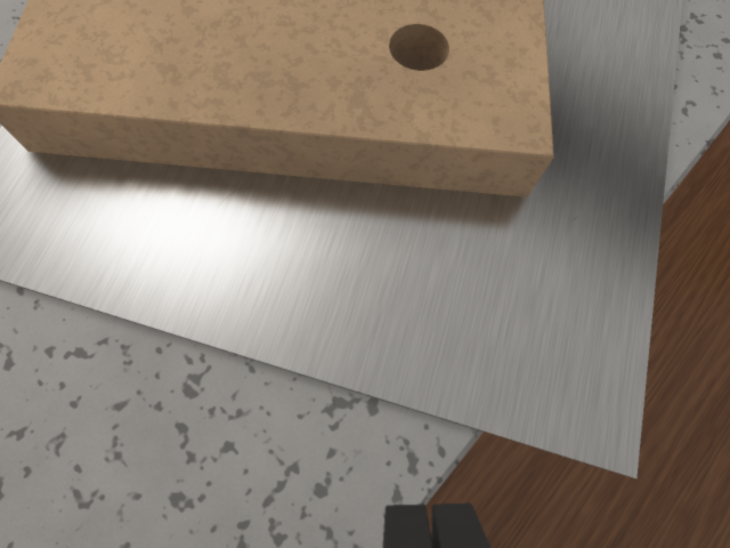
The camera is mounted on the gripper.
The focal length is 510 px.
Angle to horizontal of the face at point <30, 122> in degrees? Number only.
90
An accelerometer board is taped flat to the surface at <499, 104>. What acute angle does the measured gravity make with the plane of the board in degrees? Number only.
90
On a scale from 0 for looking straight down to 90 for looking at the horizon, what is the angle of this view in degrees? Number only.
21
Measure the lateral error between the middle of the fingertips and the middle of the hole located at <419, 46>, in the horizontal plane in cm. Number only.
15.6
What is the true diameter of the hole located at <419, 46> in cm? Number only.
2.2
